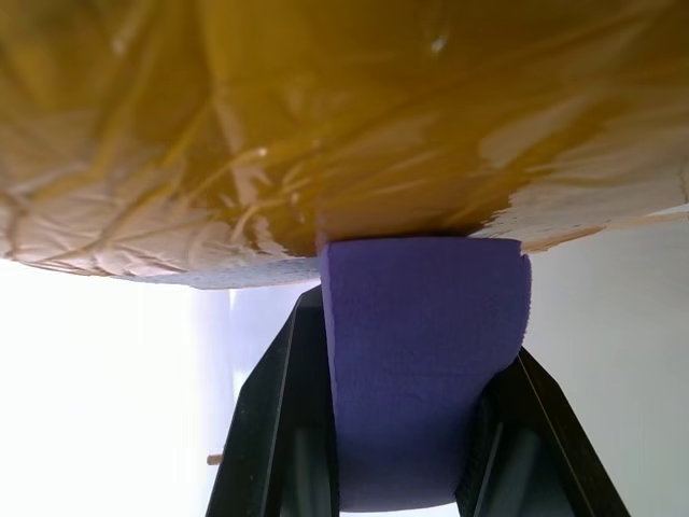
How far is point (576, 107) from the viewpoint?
37 millimetres

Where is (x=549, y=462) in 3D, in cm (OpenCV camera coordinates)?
(2.8, 2.8, 5.8)

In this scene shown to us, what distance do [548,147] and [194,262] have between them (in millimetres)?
59

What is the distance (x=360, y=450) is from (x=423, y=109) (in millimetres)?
52

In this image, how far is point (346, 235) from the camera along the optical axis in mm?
61

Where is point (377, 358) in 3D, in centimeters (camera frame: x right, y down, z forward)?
(0.5, 1.4, 6.0)

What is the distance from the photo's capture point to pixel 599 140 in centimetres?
4.3

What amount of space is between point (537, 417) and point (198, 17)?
0.064m

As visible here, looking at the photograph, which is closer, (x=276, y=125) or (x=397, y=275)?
(x=276, y=125)

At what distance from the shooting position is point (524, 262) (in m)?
0.061

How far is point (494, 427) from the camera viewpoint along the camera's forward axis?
0.201ft

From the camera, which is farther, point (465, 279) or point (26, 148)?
point (465, 279)

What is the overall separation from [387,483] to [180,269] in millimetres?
52

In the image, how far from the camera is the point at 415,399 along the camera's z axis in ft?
0.207

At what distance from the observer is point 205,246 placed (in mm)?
67

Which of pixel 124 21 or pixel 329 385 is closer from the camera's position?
pixel 124 21

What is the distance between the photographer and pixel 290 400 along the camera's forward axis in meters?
0.060

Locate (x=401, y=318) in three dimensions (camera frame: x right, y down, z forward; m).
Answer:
(0.008, 0.008, 0.059)

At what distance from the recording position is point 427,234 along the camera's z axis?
62 mm
